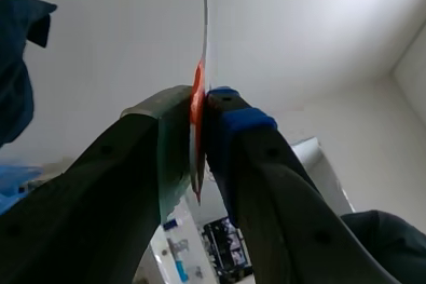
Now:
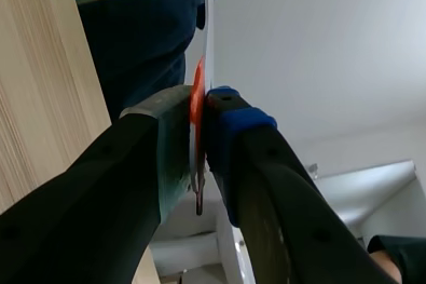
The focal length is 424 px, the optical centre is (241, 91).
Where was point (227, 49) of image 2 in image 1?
[106, 59]
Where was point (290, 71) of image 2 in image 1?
[179, 72]
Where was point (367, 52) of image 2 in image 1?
[251, 41]
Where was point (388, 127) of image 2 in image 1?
[288, 110]
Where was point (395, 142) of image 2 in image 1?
[296, 122]
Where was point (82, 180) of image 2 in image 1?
on the gripper
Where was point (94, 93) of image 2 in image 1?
out of view
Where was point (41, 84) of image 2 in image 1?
out of view
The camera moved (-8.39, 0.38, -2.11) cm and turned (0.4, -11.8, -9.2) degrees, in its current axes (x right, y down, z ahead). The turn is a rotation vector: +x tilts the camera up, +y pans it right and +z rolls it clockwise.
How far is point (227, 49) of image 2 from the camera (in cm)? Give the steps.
In image 1: (106, 59)
Lens distortion: small
Corrected for the turn = (106, 59) rotated by (-0.4, 11.8, 9.2) degrees = (203, 50)
Disparity in x = 203 - 227 = -24 px
Pixels from centre = 203 - 241 = -38 px
Depth = (focal length × move right - pixels from centre × move ahead) / disparity = (424 × (-8.39) - (-38) × (-2.11)) / (-24) = (-3557.36 - 80.18) / (-24) = -3637.54 / (-24) = 151.6 cm
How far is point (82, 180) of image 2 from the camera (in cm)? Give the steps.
In image 1: it moves with the camera, so can't triangulate
Depth by eye ≈ 7.6 cm
